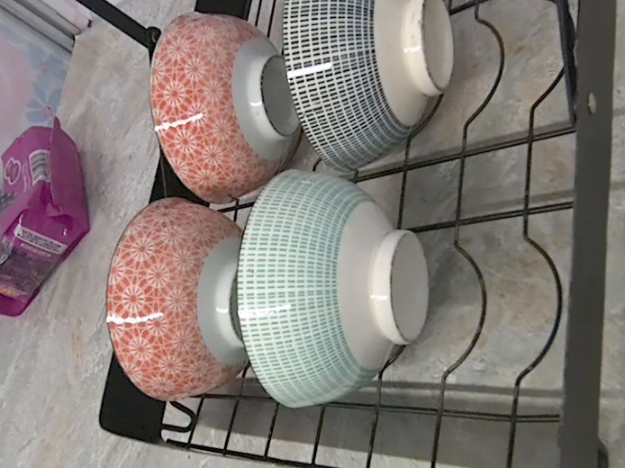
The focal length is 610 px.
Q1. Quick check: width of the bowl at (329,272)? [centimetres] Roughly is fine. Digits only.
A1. 9

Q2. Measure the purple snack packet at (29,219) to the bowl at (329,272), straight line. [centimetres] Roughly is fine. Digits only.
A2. 44

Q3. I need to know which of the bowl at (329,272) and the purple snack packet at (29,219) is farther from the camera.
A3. purple snack packet

